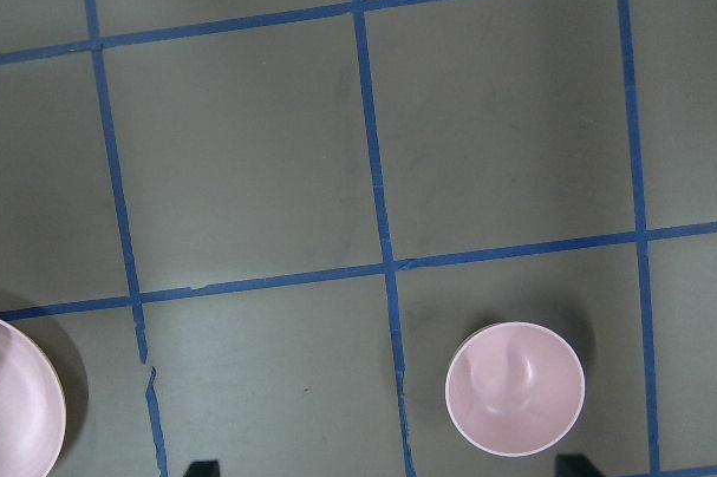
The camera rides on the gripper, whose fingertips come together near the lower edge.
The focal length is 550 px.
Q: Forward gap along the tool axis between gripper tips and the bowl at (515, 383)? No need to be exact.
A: Around 36 centimetres.
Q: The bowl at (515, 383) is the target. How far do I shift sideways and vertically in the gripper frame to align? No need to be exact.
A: Right 15 centimetres, down 9 centimetres.
